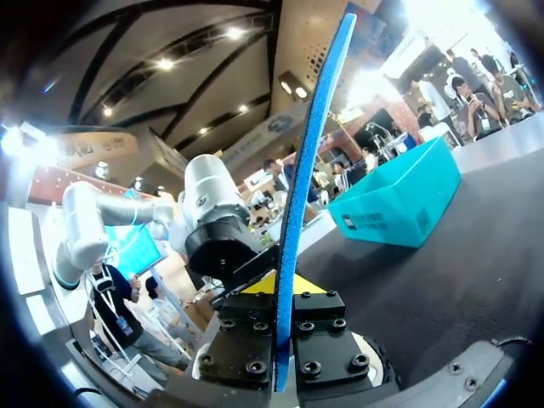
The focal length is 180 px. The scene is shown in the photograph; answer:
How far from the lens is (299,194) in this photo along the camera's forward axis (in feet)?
0.206

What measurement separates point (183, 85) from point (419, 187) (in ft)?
19.117

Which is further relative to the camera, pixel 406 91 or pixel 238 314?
pixel 406 91

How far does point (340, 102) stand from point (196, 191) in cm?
673.2

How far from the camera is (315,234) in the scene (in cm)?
128.1

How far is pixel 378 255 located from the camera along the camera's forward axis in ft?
1.218

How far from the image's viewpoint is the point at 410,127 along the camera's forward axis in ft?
14.619

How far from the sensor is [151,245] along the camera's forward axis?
1098mm

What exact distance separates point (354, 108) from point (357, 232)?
21.009 feet

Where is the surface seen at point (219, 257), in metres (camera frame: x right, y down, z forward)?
(-0.070, 0.052, 0.181)

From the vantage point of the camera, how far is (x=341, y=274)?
40.9 centimetres

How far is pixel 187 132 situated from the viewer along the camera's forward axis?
5331mm

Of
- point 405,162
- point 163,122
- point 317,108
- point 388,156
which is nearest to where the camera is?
point 317,108

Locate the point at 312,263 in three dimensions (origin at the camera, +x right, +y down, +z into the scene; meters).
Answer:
(0.101, 0.195, 0.619)

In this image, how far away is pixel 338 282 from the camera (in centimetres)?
38.4

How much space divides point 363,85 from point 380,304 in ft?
21.381

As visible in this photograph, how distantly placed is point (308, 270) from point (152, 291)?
2039mm

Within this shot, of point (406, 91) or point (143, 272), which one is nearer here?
point (143, 272)

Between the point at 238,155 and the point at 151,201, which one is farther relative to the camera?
the point at 238,155

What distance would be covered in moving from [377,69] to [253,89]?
4440mm

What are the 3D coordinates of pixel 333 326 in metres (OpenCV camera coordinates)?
(0.021, 0.050, 0.061)

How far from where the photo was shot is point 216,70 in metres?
3.907

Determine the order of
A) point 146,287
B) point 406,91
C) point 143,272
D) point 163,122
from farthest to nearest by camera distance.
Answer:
point 163,122
point 406,91
point 146,287
point 143,272
